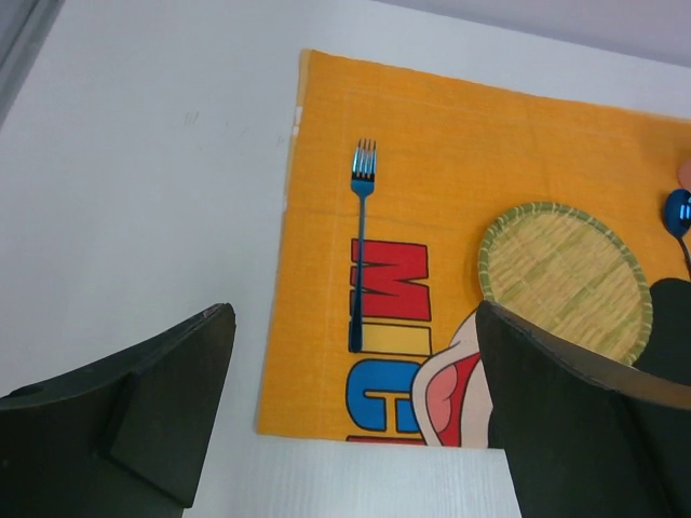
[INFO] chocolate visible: No
[INFO] distance between the surface at (351, 273) and the surface at (249, 341): 10.7 cm
[INFO] the surface at (185, 406) depth value: 10.9 cm
[INFO] depth reading for the fork at (360, 254): 39.5 cm
